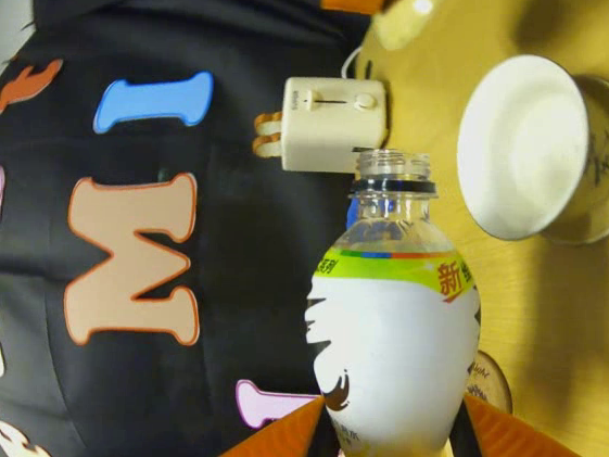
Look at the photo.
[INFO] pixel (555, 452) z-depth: 6.1 cm
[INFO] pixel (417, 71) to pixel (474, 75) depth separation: 13.1 cm
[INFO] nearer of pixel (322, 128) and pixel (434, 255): pixel (434, 255)
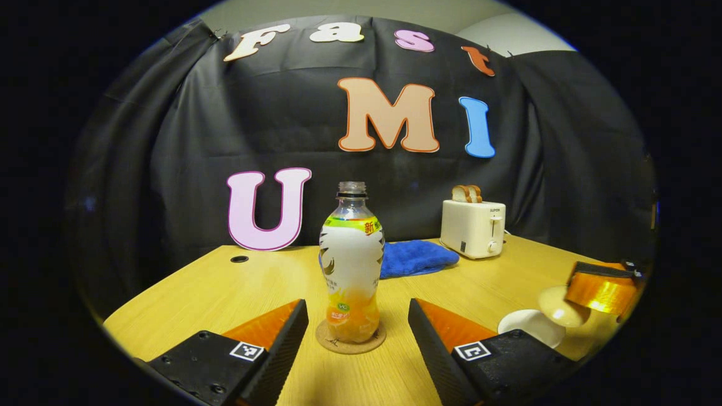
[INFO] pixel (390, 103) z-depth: 61.6 cm
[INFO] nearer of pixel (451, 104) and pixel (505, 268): pixel (505, 268)
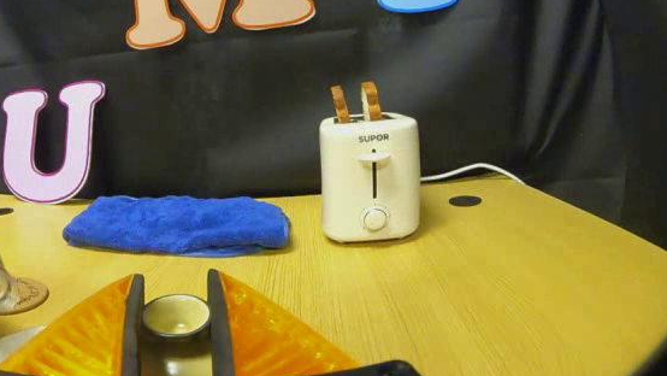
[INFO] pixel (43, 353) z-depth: 7.3 cm
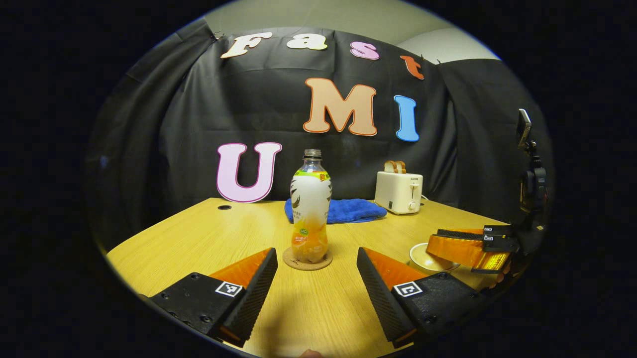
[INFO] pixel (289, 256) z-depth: 24.7 cm
